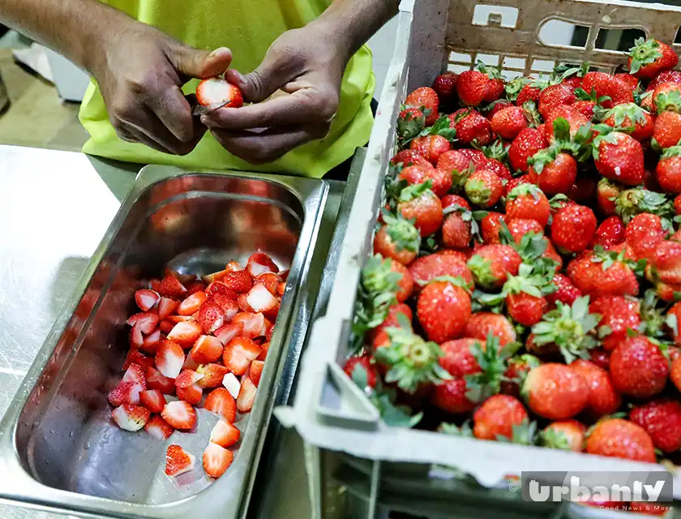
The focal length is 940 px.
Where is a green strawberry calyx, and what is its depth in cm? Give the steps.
Pixel: (568, 329)
Opposite edges: (533, 341), (600, 317)
Size in pixels = √((600 - 533)² + (341 - 317)²) = 71 px
Actual size ≈ 4.3 cm
Depth = focal length · actual size / size in pixels = 940 · 4.3 / 71 = 56.9 cm
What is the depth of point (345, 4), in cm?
79.1
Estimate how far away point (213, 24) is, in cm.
81.7
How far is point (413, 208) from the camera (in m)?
0.612
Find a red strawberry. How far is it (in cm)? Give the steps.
Pixel: (620, 440)
Opposite edges: (589, 434), (654, 448)
Size in pixels = √((654 - 589)² + (448 - 434)²) = 66 px
Actual size ≈ 3.7 cm
Depth = focal length · actual size / size in pixels = 940 · 3.7 / 66 = 52.7 cm
